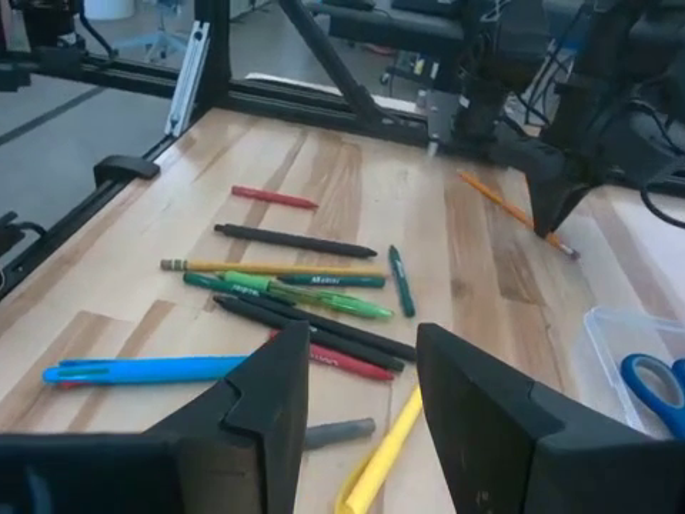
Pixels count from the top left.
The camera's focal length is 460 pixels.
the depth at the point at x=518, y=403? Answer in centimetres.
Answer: 6.8
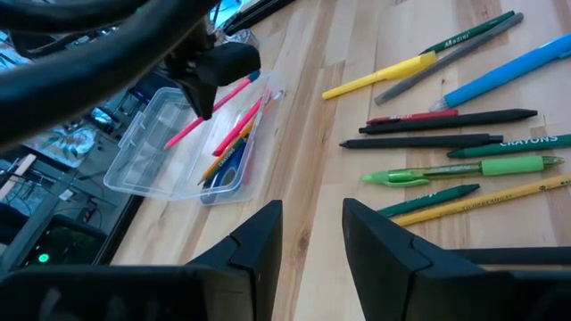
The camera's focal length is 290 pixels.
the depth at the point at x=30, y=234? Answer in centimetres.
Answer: 216.4
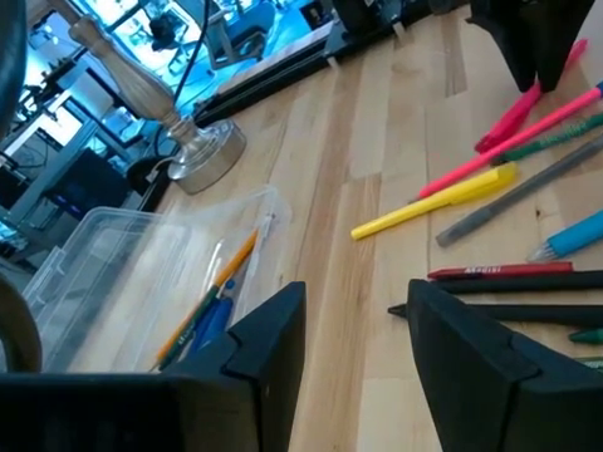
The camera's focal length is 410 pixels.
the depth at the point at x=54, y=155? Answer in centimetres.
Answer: 350.7
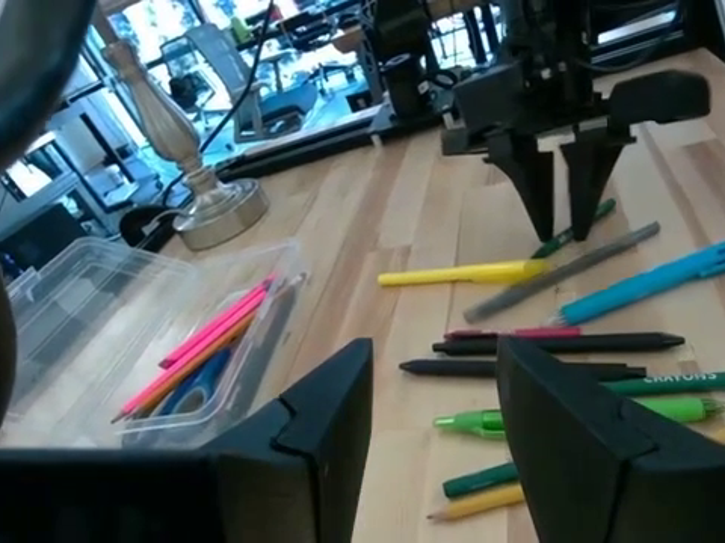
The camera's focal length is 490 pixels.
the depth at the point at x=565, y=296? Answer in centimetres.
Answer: 31.9
